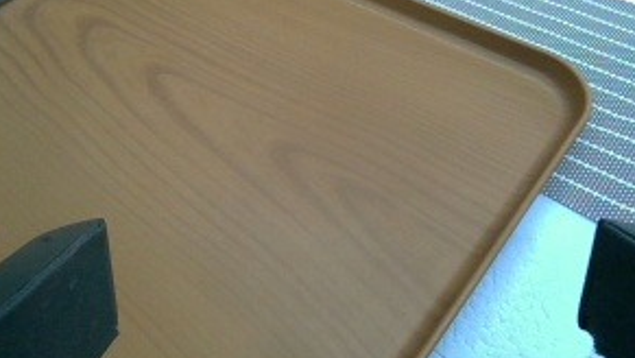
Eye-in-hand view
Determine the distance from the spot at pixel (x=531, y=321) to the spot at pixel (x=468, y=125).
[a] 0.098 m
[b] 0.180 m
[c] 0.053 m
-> [a]
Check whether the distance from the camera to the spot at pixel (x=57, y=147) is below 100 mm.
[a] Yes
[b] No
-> [b]
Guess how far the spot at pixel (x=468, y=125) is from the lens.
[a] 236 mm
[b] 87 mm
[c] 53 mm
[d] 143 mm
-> [a]
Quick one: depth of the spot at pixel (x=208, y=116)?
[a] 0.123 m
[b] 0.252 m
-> [b]
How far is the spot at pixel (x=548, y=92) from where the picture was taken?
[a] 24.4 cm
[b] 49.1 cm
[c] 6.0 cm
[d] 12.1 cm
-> [a]
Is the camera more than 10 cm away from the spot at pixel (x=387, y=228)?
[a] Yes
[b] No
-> [a]
